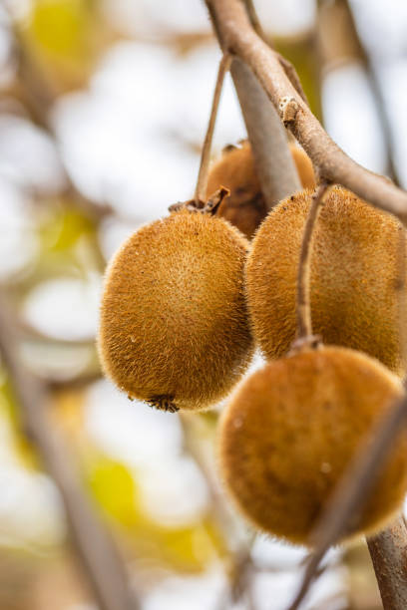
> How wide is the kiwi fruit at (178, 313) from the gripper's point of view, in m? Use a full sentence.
Width-wise, the kiwi fruit at (178, 313) comes in at 0.044 metres.
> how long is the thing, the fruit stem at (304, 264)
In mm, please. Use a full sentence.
Measured along its longest side, the fruit stem at (304, 264) is about 41 millimetres.
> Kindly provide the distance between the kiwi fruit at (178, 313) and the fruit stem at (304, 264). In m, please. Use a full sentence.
distance from the kiwi fruit at (178, 313) to the fruit stem at (304, 264) is roughly 0.056 metres
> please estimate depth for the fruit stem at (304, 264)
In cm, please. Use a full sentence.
The range from the camera to the fruit stem at (304, 264) is 31.3 centimetres.
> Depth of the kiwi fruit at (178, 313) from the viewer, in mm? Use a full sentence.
The kiwi fruit at (178, 313) is at a depth of 356 millimetres.
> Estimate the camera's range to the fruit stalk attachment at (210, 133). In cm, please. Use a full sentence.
The fruit stalk attachment at (210, 133) sits 40.0 centimetres from the camera.
